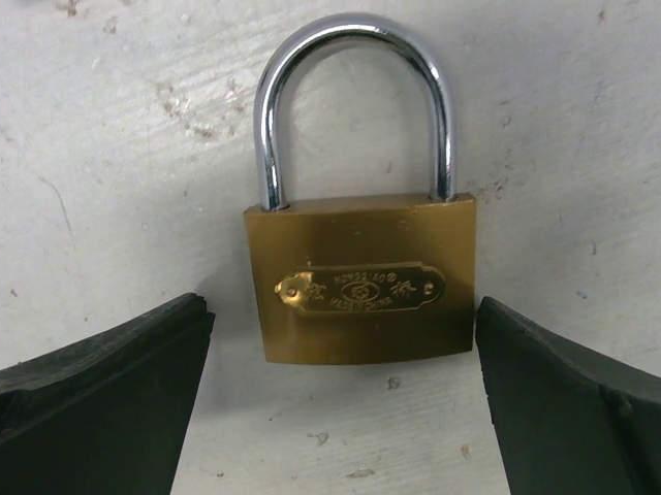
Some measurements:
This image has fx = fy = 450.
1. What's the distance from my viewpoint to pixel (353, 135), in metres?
roughly 0.133 m
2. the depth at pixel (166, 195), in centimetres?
roughly 14.2 cm
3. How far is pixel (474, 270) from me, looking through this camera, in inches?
roughly 5.2 in
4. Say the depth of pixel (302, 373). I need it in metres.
roughly 0.162 m
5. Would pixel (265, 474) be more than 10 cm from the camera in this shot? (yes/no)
yes
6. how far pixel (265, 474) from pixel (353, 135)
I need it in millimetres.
roughly 136 mm
